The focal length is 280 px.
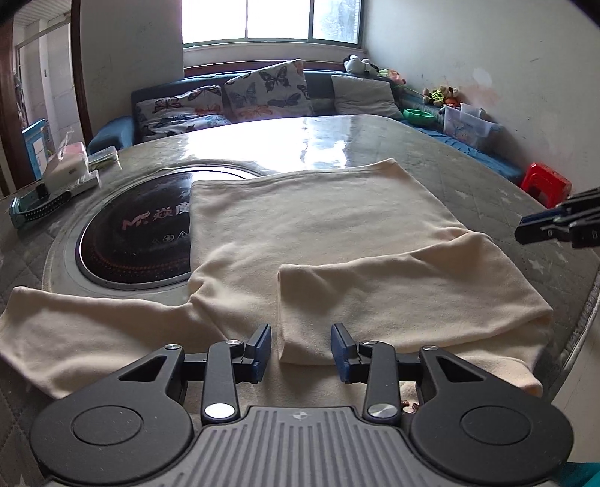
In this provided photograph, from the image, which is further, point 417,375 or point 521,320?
point 521,320

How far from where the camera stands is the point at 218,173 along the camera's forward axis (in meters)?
0.363

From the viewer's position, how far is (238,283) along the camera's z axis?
0.204m

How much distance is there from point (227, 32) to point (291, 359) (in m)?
3.024

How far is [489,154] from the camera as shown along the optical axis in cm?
158.3

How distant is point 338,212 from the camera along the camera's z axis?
28.2 cm

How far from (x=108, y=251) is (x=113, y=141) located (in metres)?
1.203

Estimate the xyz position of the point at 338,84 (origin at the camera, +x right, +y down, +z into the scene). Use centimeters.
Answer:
(29.9, -146.8, 191.4)

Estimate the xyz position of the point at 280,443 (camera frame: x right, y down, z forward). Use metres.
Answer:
(-0.004, 0.037, 0.050)

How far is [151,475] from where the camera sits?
37 millimetres

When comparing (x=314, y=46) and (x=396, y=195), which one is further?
(x=314, y=46)

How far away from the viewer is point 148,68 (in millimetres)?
1394

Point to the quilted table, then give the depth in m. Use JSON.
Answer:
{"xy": [488, 180], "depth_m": 0.416}

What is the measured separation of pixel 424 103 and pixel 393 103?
27.9 centimetres

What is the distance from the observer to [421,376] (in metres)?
0.085

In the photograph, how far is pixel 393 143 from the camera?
0.503m

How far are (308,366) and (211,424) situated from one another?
99mm

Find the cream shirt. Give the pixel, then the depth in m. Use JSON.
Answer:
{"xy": [308, 221], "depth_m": 0.269}
